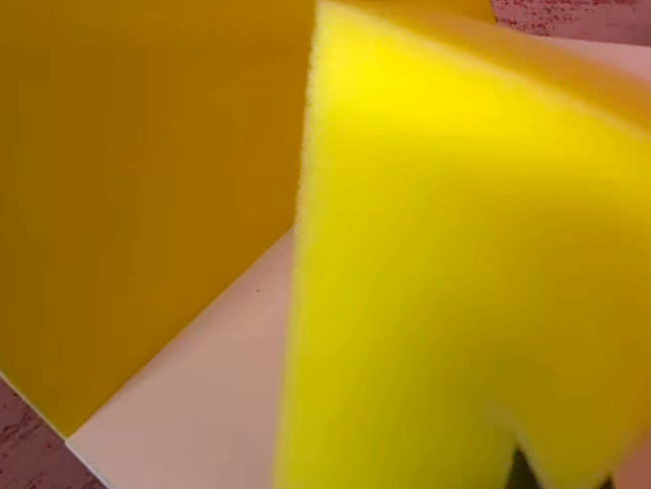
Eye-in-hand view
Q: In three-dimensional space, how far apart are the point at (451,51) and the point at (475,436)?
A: Just about 4.9 centimeters.
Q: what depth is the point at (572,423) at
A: It's 8.2 centimeters away.
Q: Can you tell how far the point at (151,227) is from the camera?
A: Around 21.8 centimeters.
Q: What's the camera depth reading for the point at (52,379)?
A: Maybe 21.5 centimeters.
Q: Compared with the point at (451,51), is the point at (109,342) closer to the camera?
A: no
